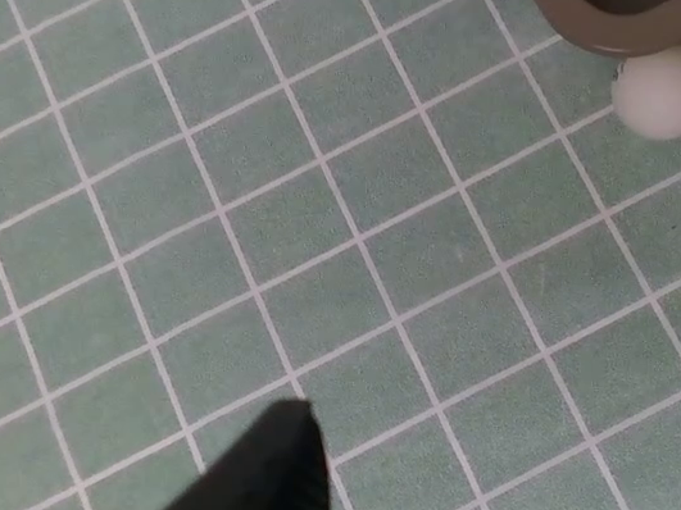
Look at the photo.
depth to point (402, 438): 46.4cm
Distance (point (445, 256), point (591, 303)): 6.3cm
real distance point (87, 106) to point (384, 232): 14.9cm
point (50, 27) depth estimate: 54.7cm
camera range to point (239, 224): 50.2cm
